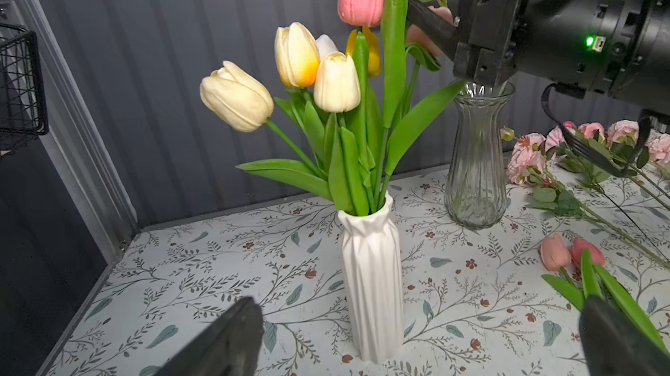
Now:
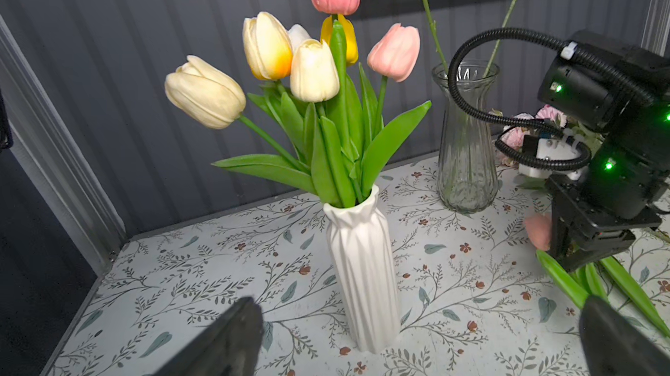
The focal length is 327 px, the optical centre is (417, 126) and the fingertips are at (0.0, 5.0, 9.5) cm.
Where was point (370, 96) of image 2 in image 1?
[388, 107]
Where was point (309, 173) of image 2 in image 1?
[327, 179]
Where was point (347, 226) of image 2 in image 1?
[359, 234]
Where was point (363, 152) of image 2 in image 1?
[378, 162]
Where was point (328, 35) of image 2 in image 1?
[352, 47]
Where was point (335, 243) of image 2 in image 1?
[346, 250]
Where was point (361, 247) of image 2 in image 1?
[372, 256]
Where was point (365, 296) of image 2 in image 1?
[372, 305]
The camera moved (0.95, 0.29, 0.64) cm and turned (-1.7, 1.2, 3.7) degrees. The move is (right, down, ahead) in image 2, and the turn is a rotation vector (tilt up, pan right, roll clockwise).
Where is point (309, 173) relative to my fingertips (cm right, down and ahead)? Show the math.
Same point in image 1: (327, 179)
Lens distortion: small
Without the rotation = (327, 179) rotated by (1.7, -1.2, -3.7) degrees = (323, 175)
Shift in x = 323 - 309 = 14 px
Pixels from centre = 323 - 417 = -94 px
Depth = (focal length * move right - pixels from centre * move ahead) / shift = (327 * 0.95 - (-94) * 0.64) / 14 = (310.65 - (-60.16)) / 14 = 370.81 / 14 = 26.5 cm
Right of the camera ≈ -8.7 cm
Down from the camera ≈ 3.5 cm
From the fingertips = (right, down, depth) - fingertips = (-8.7, 3.5, 26.5) - (0.0, 5.0, 9.5) = (-8.7, -1.5, 17.0) cm
Between the fingers? no
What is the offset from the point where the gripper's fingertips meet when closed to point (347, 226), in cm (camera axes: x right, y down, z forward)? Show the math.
Same point in image 1: (359, 234)
Lens distortion: small
Without the rotation = (359, 234) rotated by (1.7, -1.2, -3.7) degrees = (359, 227)
Shift in x = 359 - 347 = 12 px
Pixels from centre = 359 - 417 = -58 px
Depth = (focal length * move right - pixels from centre * move ahead) / shift = (327 * 0.95 - (-58) * 0.64) / 12 = (310.65 - (-37.12)) / 12 = 347.77 / 12 = 29.0 cm
Right of the camera ≈ -6.2 cm
Down from the camera ≈ 8.3 cm
From the fingertips = (right, down, depth) - fingertips = (-6.2, 8.3, 29.0) - (0.0, 5.0, 9.5) = (-6.2, 3.3, 19.5) cm
Between the fingers? no
